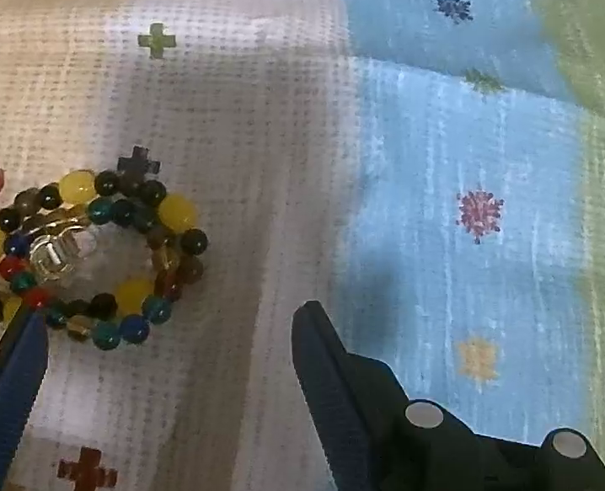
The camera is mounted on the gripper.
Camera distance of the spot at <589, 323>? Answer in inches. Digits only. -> 7.7
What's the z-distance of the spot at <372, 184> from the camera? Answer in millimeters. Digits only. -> 189
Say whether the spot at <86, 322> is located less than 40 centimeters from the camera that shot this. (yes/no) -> Yes
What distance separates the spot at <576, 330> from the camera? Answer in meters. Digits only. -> 0.194
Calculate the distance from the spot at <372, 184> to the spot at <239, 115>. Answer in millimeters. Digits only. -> 57
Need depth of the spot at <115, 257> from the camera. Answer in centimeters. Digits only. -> 17.3
